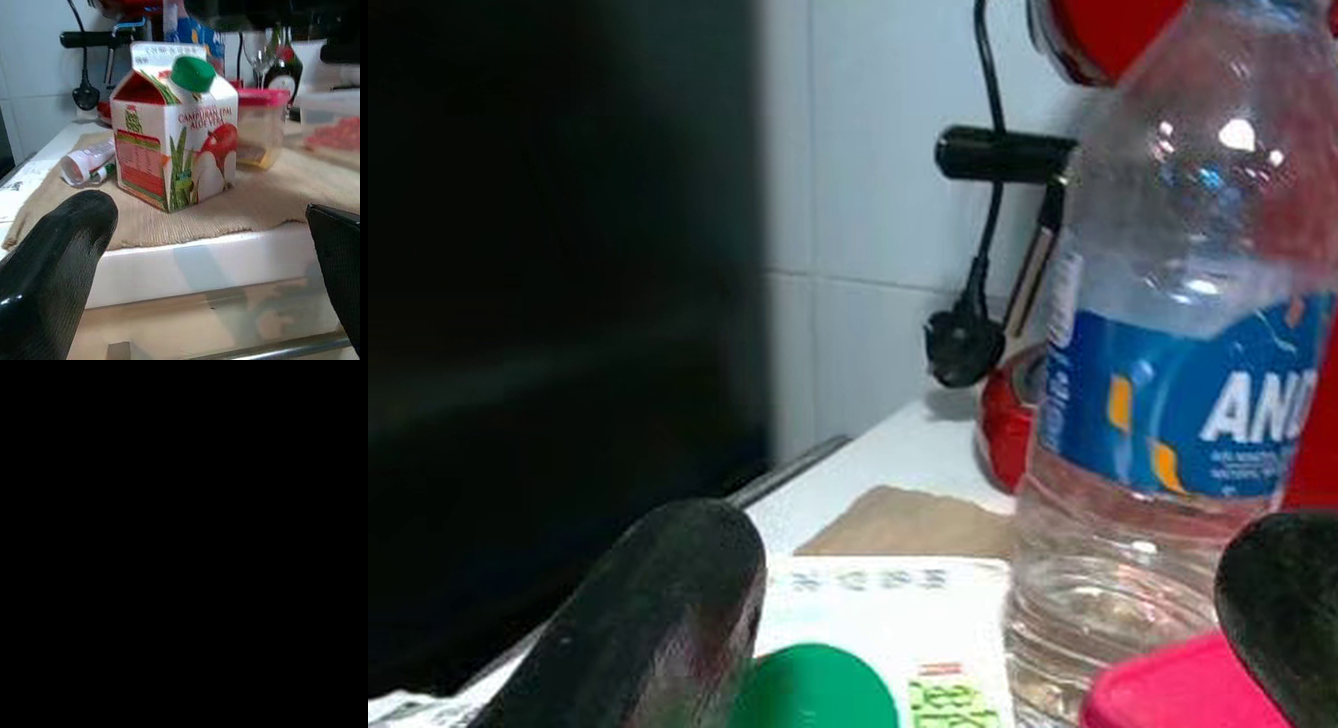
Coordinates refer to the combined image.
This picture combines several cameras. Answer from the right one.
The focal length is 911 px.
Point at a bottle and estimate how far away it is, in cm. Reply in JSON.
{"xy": [1192, 358], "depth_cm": 17.5}
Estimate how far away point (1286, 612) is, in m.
0.090
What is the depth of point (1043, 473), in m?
0.204
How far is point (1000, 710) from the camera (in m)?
0.142
